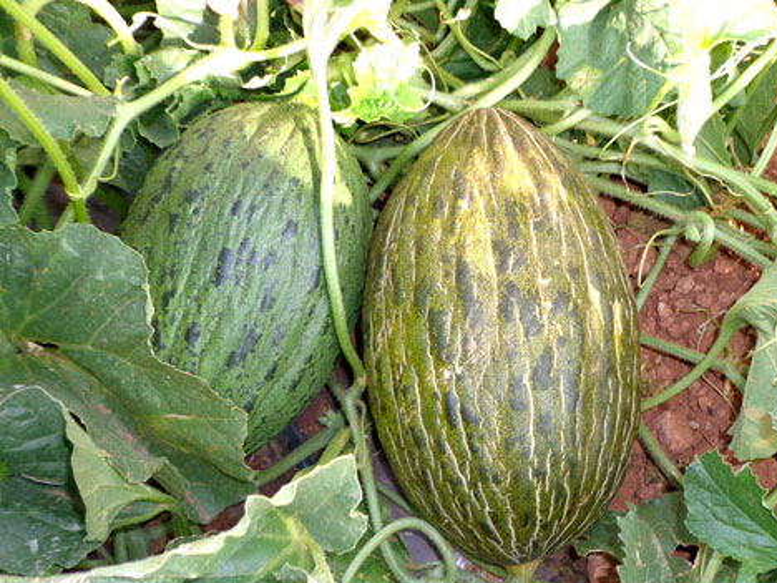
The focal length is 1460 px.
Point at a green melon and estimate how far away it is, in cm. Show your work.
Location: (502, 342)
Opposite edges: (478, 110), (522, 562)
Size in the image = sqrt((522 - 478)^2 + (562 - 110)^2) = 454 px
Real size: about 26.8 cm
Depth = focal length * real size / size in the image = 1460 * 26.8 / 454 = 86.2 cm
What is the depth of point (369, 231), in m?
0.915
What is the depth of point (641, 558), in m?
0.861
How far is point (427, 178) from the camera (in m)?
0.872
